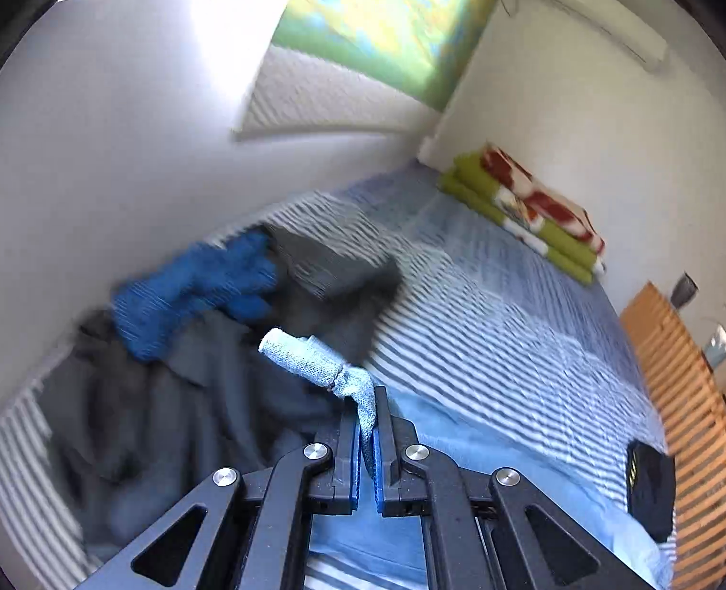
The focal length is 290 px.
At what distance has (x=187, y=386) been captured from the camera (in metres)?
0.22

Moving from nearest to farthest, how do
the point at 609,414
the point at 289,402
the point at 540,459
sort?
the point at 289,402 < the point at 540,459 < the point at 609,414

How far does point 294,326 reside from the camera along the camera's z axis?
34.1cm

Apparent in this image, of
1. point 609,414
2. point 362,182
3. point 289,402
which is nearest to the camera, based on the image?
point 289,402

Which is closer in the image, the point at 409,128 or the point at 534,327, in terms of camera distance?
the point at 534,327

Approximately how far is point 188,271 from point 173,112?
0.21 meters

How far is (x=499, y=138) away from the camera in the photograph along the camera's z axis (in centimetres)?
136.7

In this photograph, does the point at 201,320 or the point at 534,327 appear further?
the point at 534,327

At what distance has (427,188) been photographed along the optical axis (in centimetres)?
121.1

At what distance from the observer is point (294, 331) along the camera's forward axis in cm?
33.8

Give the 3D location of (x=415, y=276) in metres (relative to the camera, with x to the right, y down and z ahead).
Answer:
(0.108, -0.039, 0.606)

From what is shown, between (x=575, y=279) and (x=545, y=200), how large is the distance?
39.0cm

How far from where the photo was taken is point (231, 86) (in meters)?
0.31

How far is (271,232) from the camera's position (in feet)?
1.26

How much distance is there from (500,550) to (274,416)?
0.23 meters

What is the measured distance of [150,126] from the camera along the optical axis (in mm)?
241

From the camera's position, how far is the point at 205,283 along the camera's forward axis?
288 millimetres

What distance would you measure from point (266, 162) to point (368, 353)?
39.9 cm

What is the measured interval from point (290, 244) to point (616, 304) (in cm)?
181.5

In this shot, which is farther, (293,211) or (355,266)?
(293,211)

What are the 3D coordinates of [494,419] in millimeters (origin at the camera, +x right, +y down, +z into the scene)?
(200, 186, 390)

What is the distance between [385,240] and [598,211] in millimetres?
1478

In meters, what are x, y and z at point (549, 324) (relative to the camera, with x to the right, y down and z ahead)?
(0.516, 0.074, 0.701)
